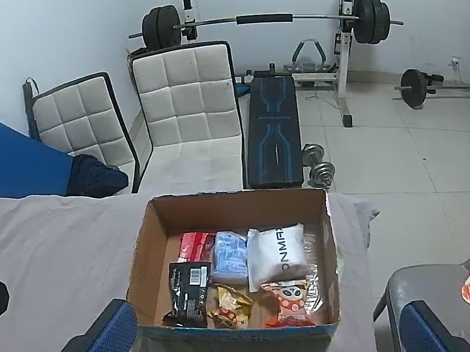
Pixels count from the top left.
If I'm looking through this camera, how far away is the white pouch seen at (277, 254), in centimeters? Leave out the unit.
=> 54.0
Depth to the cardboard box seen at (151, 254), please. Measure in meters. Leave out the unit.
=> 0.565
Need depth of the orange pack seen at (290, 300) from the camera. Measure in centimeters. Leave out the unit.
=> 50.2
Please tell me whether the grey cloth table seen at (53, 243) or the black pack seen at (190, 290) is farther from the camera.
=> grey cloth table
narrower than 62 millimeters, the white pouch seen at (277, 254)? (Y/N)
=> N
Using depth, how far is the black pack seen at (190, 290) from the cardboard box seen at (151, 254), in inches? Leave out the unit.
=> 4.0
